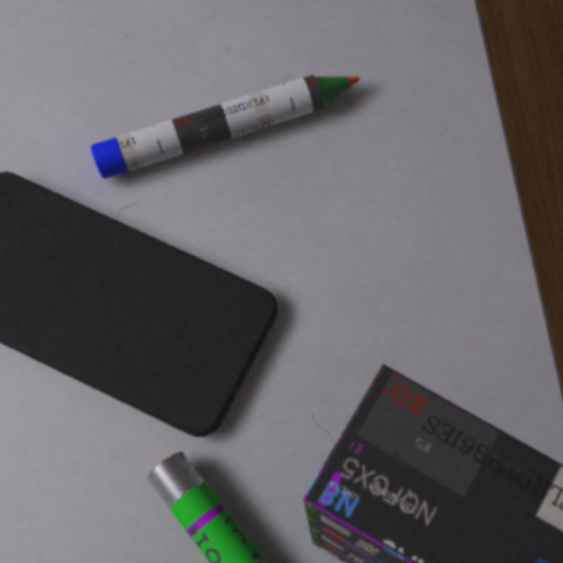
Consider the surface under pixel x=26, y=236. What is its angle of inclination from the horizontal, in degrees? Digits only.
0
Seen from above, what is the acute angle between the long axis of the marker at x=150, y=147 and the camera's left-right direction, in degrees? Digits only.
19
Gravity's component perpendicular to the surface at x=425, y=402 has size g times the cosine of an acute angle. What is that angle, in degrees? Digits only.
1
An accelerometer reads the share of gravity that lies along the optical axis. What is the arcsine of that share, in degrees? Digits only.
69
